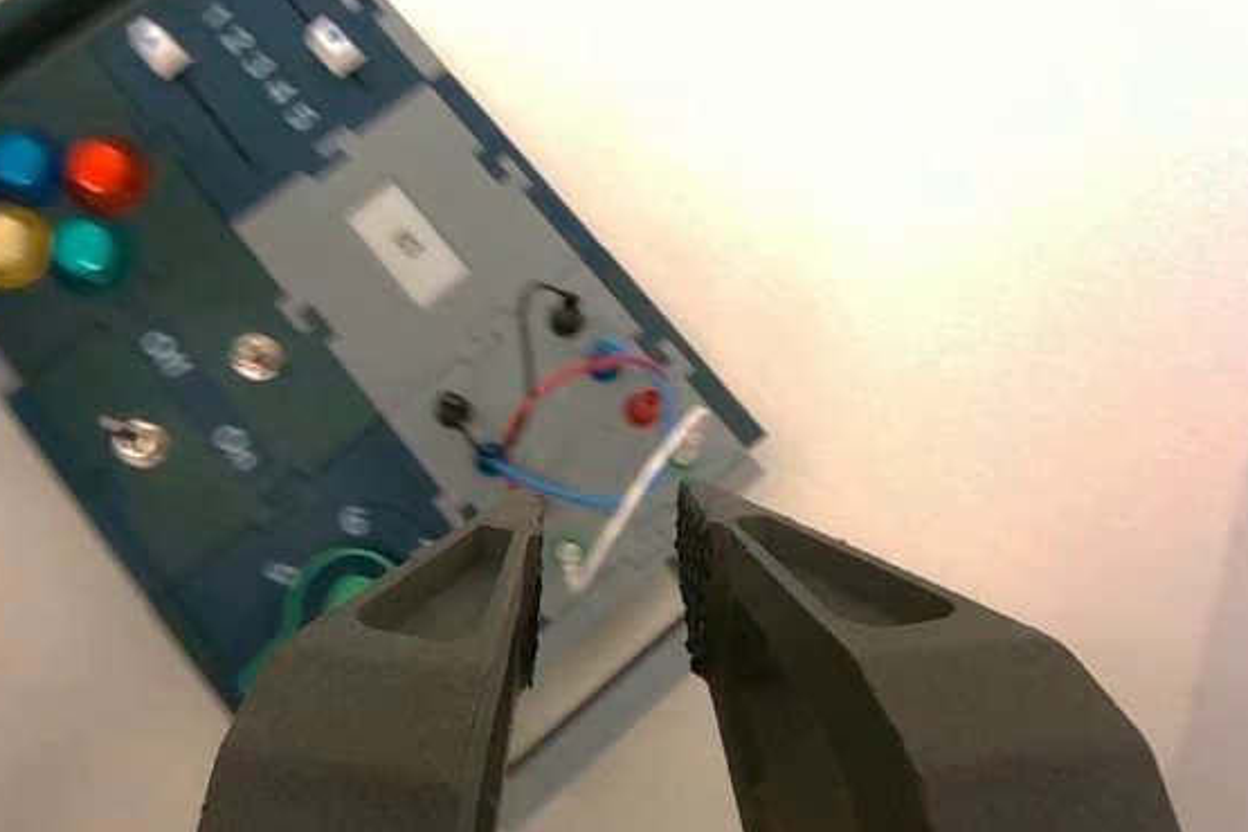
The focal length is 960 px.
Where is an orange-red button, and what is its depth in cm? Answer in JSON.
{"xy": [109, 176], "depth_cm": 37.9}
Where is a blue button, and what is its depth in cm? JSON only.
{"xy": [16, 158], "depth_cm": 37.9}
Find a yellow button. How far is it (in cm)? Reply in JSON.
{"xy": [3, 232], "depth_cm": 37.2}
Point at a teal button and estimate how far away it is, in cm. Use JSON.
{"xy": [88, 250], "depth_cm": 37.1}
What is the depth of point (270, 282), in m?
0.38
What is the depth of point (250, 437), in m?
0.37
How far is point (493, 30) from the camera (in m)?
0.50
